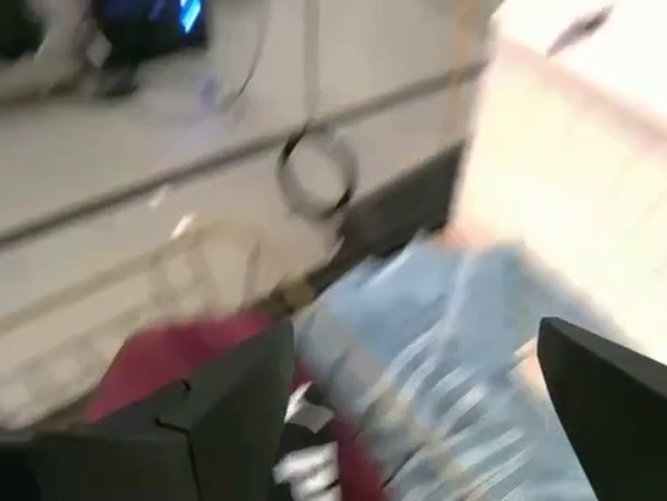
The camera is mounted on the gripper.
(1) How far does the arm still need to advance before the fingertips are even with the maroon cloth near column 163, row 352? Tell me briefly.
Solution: Close to 9.5 cm.
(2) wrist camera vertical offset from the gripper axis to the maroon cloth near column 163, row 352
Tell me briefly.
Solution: Nudge it 6.5 cm down.
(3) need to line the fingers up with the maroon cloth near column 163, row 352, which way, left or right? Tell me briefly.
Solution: The maroon cloth near column 163, row 352? left.
